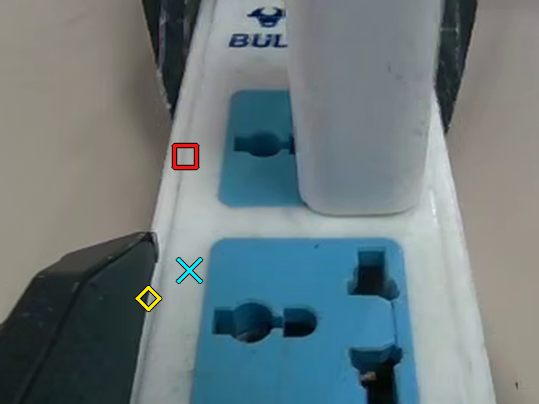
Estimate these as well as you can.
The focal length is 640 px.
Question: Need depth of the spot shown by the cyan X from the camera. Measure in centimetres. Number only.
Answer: 11.2

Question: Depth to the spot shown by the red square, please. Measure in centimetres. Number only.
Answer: 13.1

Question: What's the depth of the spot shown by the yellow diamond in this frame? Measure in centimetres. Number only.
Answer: 10.9

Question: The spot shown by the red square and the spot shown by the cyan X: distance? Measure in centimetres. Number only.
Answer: 2.8

